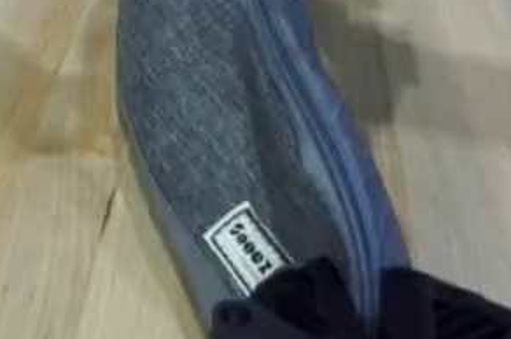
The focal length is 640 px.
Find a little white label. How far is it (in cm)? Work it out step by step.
Position in the image: (254, 250)
Endpoints: (221, 263), (268, 230)
Size in the image = √((268 - 221)² + (263 - 230)²) = 57 px
Actual size ≈ 2.1 cm
Depth = focal length × actual size / size in the image = 640 × 2.1 / 57 = 23.6 cm
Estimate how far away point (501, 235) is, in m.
0.277
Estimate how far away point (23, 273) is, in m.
0.266
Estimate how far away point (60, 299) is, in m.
0.258
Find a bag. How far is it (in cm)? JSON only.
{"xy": [247, 170], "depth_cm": 23.1}
